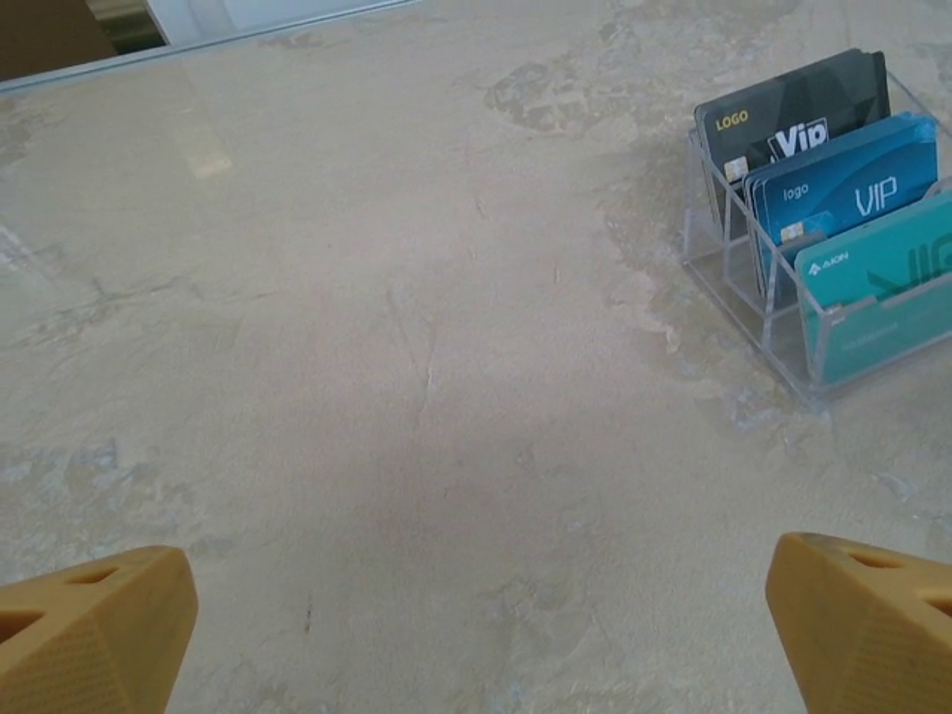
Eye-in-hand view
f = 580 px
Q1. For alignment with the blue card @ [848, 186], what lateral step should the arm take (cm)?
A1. 15.8 cm right.

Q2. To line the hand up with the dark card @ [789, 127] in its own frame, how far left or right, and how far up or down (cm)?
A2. 13.7 cm right, then 5.1 cm up.

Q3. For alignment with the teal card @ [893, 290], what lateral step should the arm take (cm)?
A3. 17.4 cm right.

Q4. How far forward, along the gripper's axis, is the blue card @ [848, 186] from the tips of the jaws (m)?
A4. About 0.181 m.

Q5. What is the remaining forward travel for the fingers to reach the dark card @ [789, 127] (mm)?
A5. About 200 mm.

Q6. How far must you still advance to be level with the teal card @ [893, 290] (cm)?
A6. About 15.7 cm.

